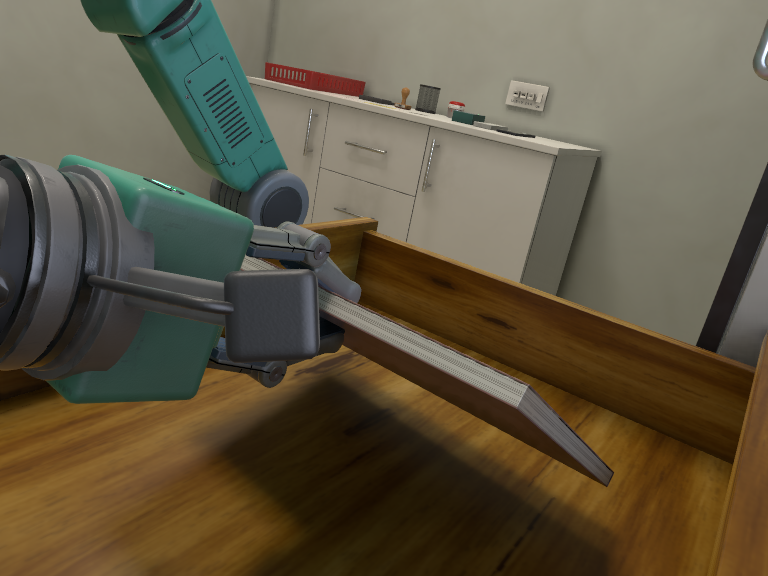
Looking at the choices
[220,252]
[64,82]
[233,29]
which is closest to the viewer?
[220,252]

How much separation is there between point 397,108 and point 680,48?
935mm

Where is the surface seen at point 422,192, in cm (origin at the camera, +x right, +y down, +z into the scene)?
(12.8, -31.7, 200.0)

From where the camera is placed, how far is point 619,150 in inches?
80.88

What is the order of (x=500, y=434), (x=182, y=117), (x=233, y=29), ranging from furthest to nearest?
(x=233, y=29), (x=182, y=117), (x=500, y=434)

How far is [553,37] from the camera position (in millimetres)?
2115

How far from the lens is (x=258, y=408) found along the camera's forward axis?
1.407ft

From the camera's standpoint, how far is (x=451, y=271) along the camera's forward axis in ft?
1.965

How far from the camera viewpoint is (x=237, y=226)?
21.1 centimetres

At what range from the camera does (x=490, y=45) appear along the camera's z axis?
224.8cm

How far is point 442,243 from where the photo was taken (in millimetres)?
1989

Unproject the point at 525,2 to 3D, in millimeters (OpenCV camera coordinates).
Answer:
(505, -1019, 2150)

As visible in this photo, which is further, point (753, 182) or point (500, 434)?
point (753, 182)

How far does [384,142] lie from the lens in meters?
2.051

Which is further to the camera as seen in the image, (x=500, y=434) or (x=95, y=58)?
(x=95, y=58)

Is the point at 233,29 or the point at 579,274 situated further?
the point at 233,29

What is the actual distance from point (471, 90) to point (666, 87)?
0.696 metres

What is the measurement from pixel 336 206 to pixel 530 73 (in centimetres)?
85.2

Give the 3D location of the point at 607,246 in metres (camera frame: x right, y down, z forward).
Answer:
(0.790, -0.147, 2.129)

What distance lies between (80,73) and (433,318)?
6.922 feet

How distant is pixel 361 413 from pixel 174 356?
25.6 cm

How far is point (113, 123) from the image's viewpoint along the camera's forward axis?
2355mm

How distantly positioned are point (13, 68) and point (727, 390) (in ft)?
7.533
